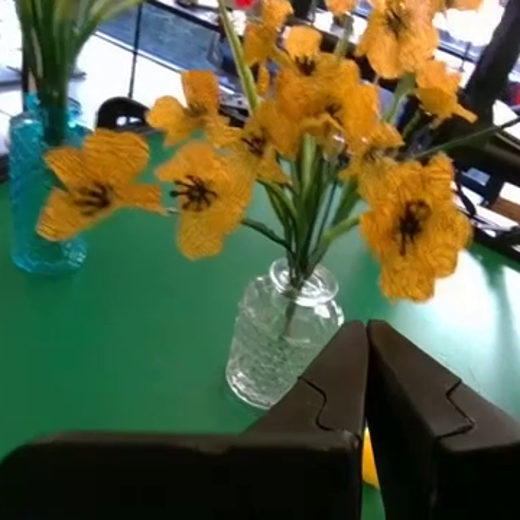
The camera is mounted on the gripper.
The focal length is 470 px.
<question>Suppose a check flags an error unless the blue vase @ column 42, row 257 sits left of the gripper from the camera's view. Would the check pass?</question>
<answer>Yes.</answer>
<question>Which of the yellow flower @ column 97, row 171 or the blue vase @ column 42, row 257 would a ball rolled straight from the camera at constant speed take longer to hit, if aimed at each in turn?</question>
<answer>The blue vase.</answer>
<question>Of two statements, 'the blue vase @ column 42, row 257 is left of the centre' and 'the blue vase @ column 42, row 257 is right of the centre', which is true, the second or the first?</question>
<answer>The first.</answer>
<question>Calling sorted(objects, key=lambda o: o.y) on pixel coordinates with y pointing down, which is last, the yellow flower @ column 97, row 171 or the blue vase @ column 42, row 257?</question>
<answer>The blue vase.</answer>
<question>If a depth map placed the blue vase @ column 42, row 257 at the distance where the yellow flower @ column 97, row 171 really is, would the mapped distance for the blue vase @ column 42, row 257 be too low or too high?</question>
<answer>Too low.</answer>
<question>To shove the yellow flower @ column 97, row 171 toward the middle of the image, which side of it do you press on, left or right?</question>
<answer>Left.</answer>
